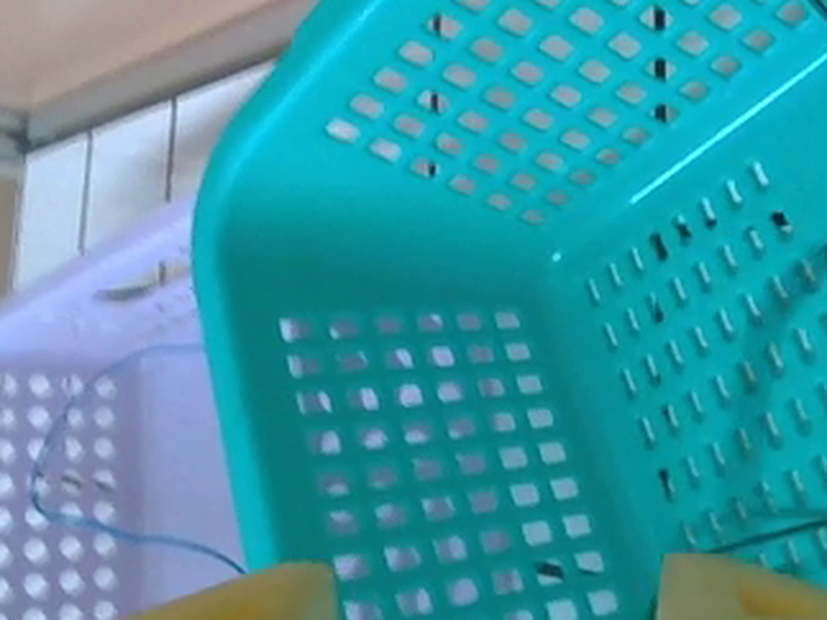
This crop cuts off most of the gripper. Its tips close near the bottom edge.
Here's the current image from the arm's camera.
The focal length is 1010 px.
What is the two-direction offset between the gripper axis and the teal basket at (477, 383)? left by 0.1 in, down by 3.6 in
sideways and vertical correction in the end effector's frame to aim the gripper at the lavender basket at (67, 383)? left by 7.7 in, down by 7.9 in
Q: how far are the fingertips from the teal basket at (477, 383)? 7.6 in
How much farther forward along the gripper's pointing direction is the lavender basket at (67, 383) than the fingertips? 12.8 in
